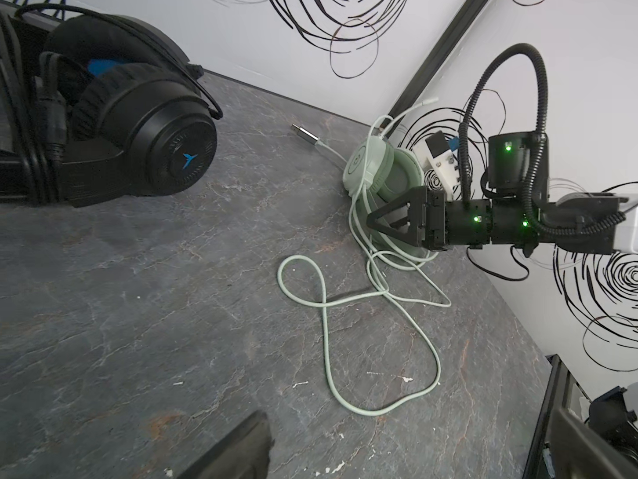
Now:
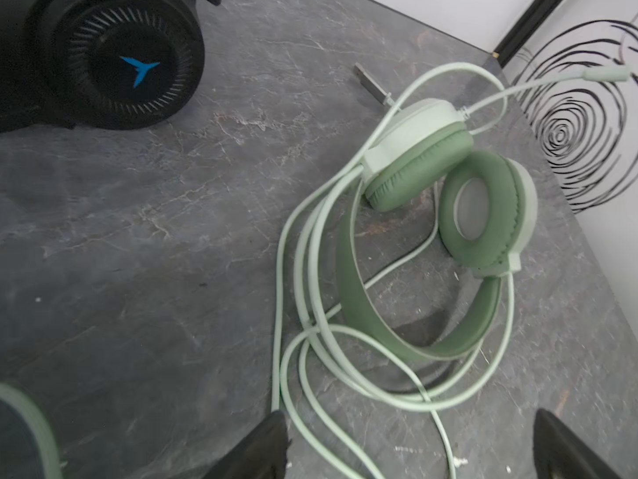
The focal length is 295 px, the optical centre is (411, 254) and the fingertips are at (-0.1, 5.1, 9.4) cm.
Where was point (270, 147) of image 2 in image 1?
[247, 201]
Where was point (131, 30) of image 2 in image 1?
[191, 138]
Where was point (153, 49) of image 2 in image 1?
[197, 147]
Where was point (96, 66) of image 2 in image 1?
[171, 160]
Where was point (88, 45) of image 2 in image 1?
[171, 149]
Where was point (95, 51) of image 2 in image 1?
[173, 152]
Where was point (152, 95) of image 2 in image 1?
[188, 173]
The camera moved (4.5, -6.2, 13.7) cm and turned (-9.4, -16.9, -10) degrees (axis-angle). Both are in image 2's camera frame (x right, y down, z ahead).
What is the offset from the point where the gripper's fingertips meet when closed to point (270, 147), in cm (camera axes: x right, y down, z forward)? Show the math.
Match in image 1: (247, 201)
Lens distortion: small
Without the rotation = (247, 201) rotated by (9.4, 16.9, 10) degrees = (357, 138)
Disparity in x = 357 - 270 = 87 px
Pixels from centre = 357 - 411 = -54 px
Depth = (focal length * move right - pixels from centre * move ahead) / disparity = (295 * 4.5 - (-54) * 13.7) / 87 = (1327.5 - (-739.8)) / 87 = 2067.3 / 87 = 23.8 cm
Right of the camera ≈ -11.4 cm
Down from the camera ≈ -8.1 cm
From the fingertips = (right, down, depth) - fingertips = (-11.4, -8.1, 23.8) - (-0.1, 5.1, 9.4) = (-11.3, -13.2, 14.4) cm
Would closing now pinch that exact spot? no
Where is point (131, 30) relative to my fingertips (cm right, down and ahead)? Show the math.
Match in image 1: (191, 138)
Lens distortion: small
Without the rotation = (191, 138) rotated by (9.4, 16.9, 10) degrees = (317, 72)
Disparity in x = 317 - 131 = 186 px
Pixels from centre = 317 - 411 = -94 px
Depth = (focal length * move right - pixels from centre * move ahead) / disparity = (295 * 4.5 - (-94) * 13.7) / 186 = (1327.5 - (-1287.8)) / 186 = 2615.3 / 186 = 14.1 cm
Right of the camera ≈ -13.4 cm
Down from the camera ≈ -10.1 cm
From the fingertips = (right, down, depth) - fingertips = (-13.4, -10.1, 14.1) - (-0.1, 5.1, 9.4) = (-13.3, -15.2, 4.7) cm
Would closing now pinch that exact spot? no
